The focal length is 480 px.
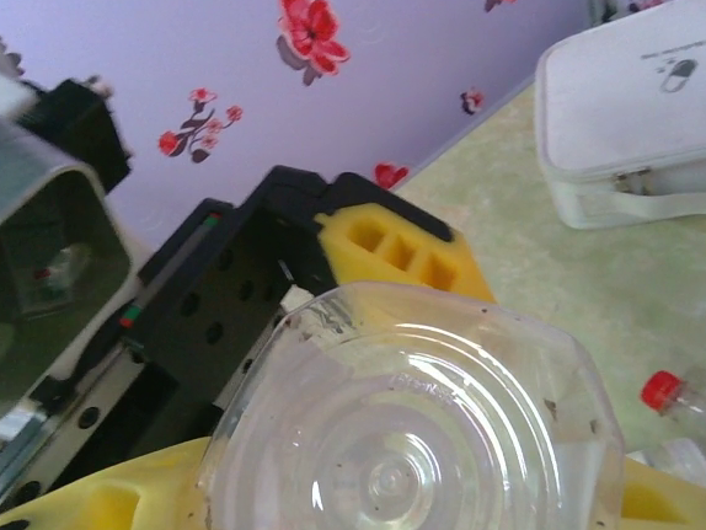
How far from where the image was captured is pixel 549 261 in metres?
0.499

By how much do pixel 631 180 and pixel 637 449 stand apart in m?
0.226

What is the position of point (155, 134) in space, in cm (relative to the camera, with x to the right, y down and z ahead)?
(-25.2, -16.7, 61.9)

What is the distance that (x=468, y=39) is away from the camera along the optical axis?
0.685 metres

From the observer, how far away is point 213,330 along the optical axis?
138mm

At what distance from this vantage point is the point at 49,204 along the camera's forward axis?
0.083 meters

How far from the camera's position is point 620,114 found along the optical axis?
1.452 feet

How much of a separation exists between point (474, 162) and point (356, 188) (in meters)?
0.545

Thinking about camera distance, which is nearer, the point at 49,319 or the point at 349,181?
the point at 49,319

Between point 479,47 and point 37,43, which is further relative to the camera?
point 479,47

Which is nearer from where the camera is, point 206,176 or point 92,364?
point 92,364

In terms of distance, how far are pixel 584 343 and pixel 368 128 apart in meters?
0.438

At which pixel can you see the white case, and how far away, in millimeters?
(656, 116), 421 millimeters

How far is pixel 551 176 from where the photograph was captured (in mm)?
457

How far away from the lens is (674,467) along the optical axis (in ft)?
1.043

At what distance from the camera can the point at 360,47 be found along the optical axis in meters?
0.644

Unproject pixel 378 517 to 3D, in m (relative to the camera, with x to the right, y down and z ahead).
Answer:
(0.004, 0.043, 0.079)

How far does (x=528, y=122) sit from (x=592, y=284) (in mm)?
273
